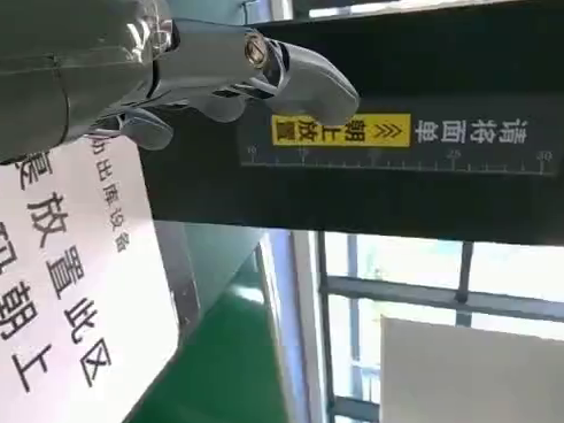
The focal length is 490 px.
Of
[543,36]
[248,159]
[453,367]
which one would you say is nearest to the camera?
[543,36]

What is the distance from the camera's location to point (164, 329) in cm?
44.0

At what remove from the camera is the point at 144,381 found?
0.41 meters

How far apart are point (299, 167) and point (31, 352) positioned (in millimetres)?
214

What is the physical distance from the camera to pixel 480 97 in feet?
0.96

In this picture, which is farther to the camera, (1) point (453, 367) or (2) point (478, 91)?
(1) point (453, 367)

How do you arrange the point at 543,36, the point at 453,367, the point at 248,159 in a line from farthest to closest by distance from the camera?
the point at 453,367
the point at 248,159
the point at 543,36

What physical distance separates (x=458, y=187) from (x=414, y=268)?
1.81 metres

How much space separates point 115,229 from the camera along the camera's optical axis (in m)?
0.37

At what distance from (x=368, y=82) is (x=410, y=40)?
0.03 m

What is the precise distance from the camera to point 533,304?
1936 mm

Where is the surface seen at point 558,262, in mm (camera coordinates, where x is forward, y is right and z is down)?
(1892, 1009, 191)

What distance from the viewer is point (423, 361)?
1843mm

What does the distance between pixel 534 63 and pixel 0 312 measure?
327 mm

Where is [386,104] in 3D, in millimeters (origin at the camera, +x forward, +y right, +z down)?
(312, 63, -65)

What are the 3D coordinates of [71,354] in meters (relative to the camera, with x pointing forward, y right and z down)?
(0.325, -0.146, 0.100)

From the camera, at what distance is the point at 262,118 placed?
0.34 meters

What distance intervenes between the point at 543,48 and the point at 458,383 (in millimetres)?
1769

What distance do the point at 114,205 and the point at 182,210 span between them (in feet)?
0.18

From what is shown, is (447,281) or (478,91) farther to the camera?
(447,281)

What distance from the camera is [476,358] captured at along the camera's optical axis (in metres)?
1.79

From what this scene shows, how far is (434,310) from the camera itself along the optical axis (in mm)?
2036
